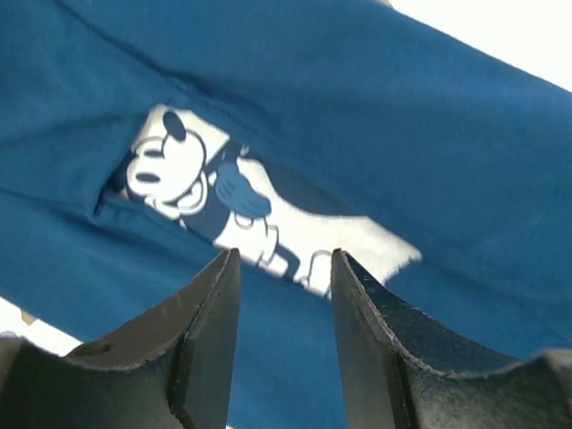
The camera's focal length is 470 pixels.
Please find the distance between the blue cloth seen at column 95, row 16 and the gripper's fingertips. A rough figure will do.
15 cm
